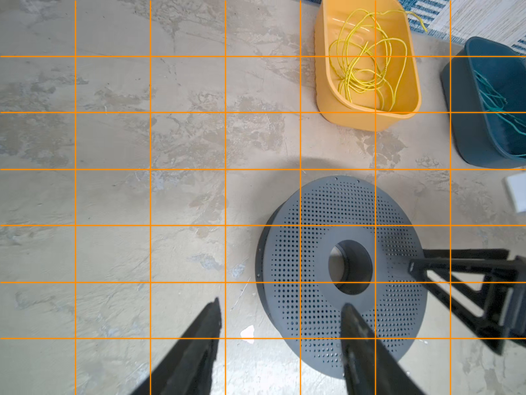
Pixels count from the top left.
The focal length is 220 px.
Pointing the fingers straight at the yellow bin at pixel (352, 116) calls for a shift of 0.11 metres to the right and 0.03 metres up.
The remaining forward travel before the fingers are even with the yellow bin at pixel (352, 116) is 0.28 metres.
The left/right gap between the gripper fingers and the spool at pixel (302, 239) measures 0.03 metres to the right.
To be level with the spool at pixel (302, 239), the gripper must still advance 0.13 metres.
